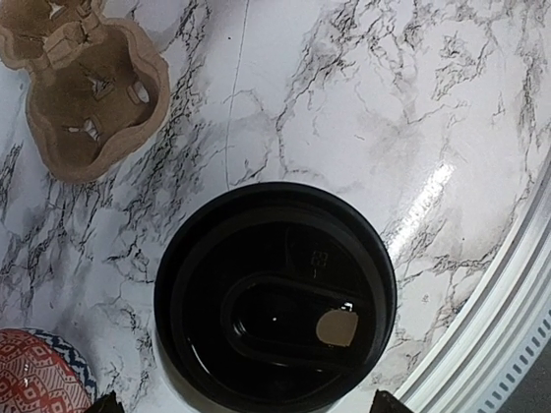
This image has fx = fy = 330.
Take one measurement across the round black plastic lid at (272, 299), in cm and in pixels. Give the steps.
Physical size: about 8.2 cm
Endpoints: (154, 299), (396, 299)
Size in pixels = 396 - 154 = 242 px
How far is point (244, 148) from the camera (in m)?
0.225
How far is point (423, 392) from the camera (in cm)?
23.5
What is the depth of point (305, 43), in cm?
21.2
